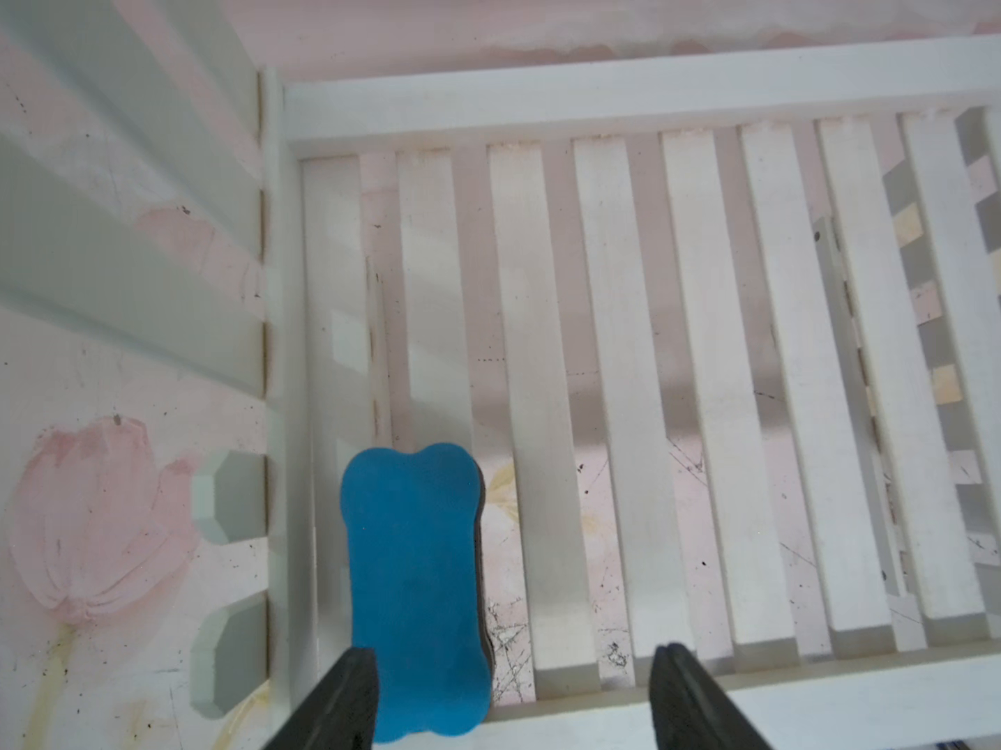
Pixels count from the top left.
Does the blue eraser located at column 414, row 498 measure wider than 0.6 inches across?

Yes

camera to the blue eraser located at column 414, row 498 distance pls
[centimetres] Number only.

12.8

